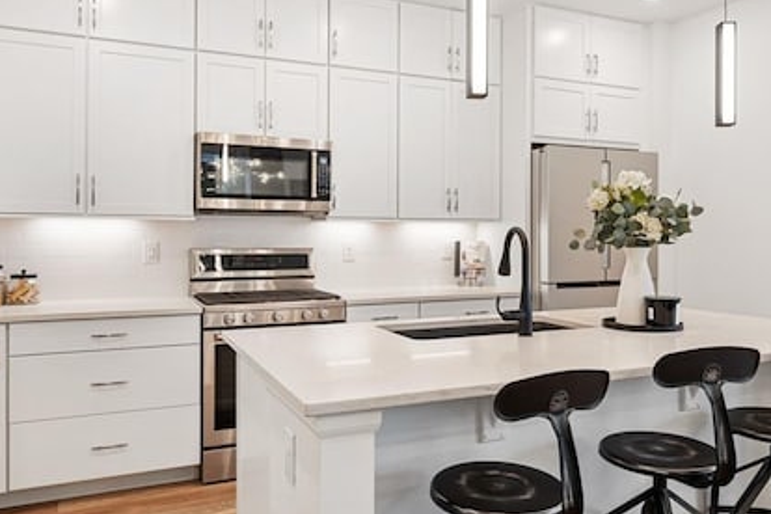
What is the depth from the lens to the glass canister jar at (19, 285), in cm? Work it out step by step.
Edges: (4, 289), (40, 289)
Real size parallel to the image plane ≈ 18.3 cm
Apparent size = 40 − 4 = 36 px
Focal length ≈ 670 px
Depth = focal length × real size / apparent size = 670 × 18.3 / 36 = 340.6 cm
